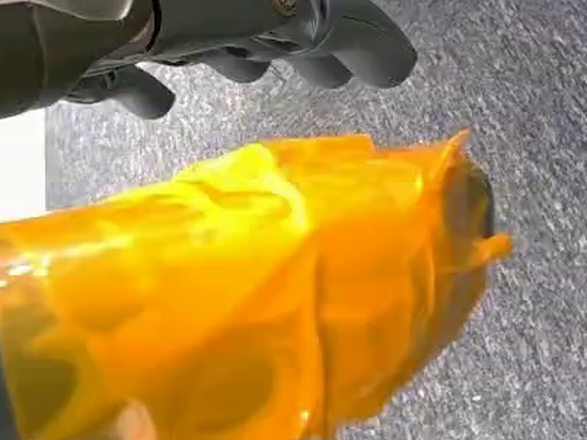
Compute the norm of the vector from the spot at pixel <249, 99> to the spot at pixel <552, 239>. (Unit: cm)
The distance is about 49.7 cm.
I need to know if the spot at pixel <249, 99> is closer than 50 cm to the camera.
no
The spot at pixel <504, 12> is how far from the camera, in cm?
It's roughly 61.7 cm from the lens.
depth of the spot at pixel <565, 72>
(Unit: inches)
The camera is 22.1 in from the spot at pixel <565, 72>.
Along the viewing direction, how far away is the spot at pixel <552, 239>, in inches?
Depth: 21.4 in.
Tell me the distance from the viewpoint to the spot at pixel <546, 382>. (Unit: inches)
Estimated at 20.7 in.
